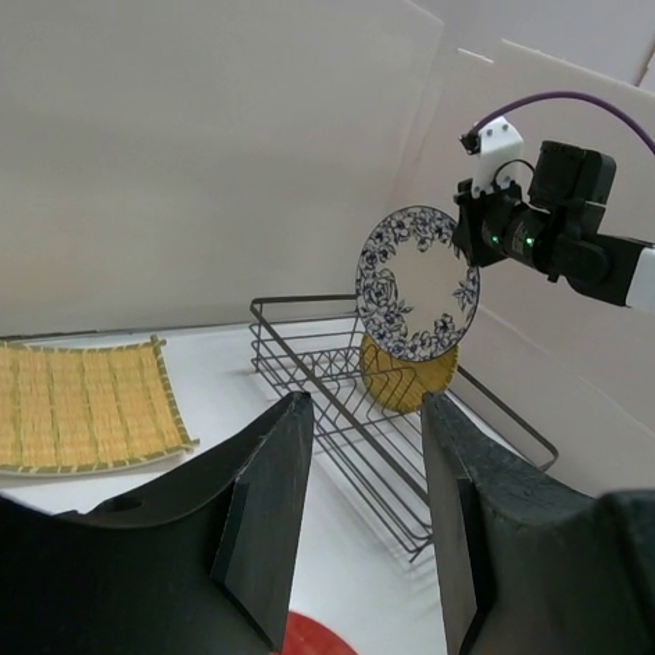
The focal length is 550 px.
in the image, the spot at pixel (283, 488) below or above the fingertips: below
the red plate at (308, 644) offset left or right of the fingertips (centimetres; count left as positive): +6.0
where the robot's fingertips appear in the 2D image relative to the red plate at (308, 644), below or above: above
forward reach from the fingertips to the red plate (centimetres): 0.7
